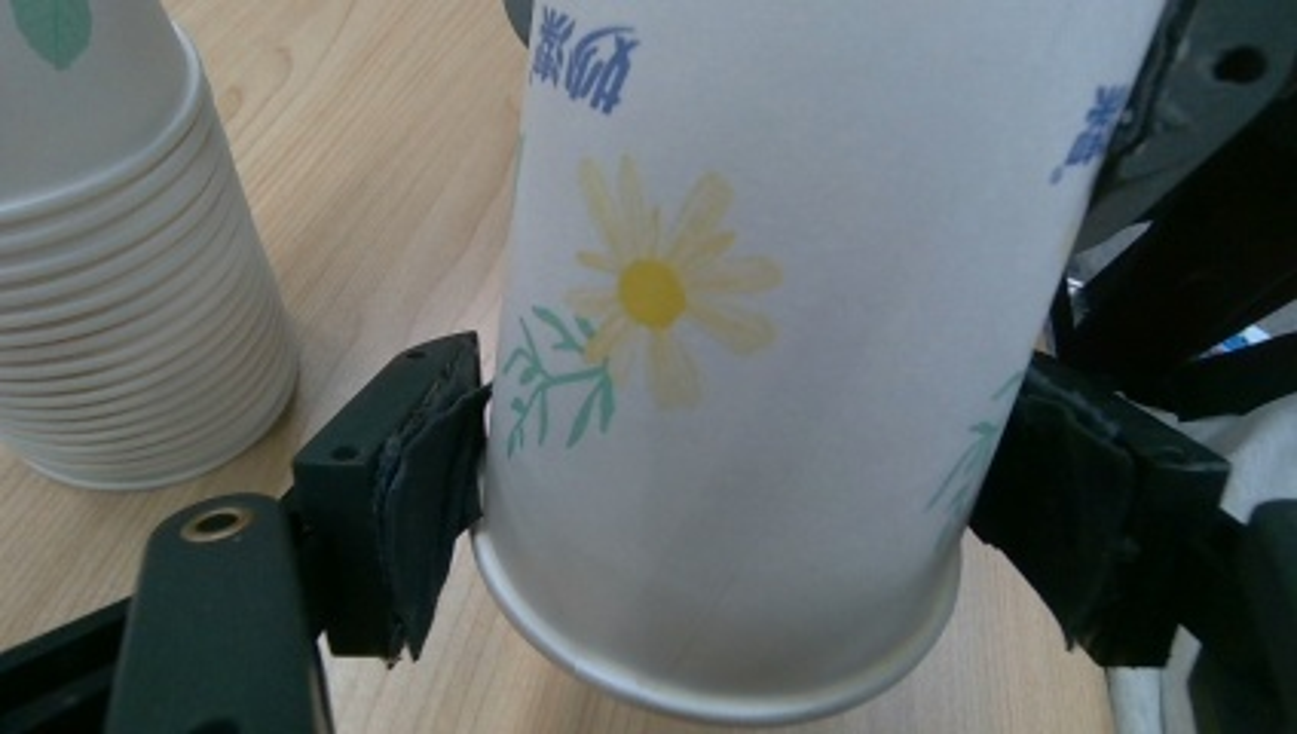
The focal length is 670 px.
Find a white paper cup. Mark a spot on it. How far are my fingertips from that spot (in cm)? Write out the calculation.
Where the fingertips would meet: at (705, 411), depth ≈ 11.4 cm
White paper cup: at (809, 166), depth ≈ 5.6 cm
Forward = object depth - fingertip depth = 5.6 - 11.4 = -5.8 cm
Right of the fingertips ≈ 0.4 cm
Down from the fingertips ≈ -2.4 cm
Total distance = √(forward² + right² + down²) = √((-5.8)² + 0.4² + (-2.4)²) = 6.3 cm
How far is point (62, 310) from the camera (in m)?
0.12
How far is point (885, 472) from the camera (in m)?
0.07
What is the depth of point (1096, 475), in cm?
7.3
